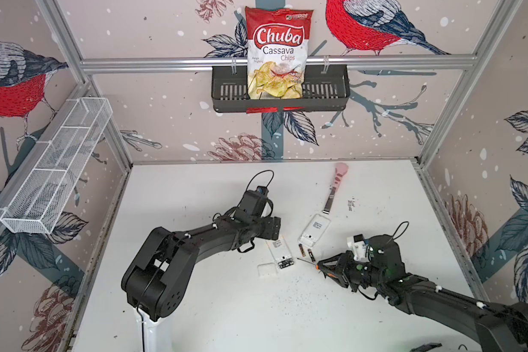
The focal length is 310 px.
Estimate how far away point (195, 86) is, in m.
1.019
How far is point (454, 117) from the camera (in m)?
1.087
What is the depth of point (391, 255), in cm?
69.3
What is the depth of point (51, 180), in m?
0.761
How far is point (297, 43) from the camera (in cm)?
85.4
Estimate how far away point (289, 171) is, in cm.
118.9
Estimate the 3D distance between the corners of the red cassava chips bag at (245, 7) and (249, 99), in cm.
23.5
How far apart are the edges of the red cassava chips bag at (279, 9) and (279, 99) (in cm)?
23.2
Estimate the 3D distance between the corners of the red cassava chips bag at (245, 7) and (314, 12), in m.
0.192
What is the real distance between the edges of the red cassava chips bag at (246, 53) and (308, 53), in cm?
17.1
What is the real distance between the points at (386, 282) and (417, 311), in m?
0.092
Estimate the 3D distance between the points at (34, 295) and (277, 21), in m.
0.949
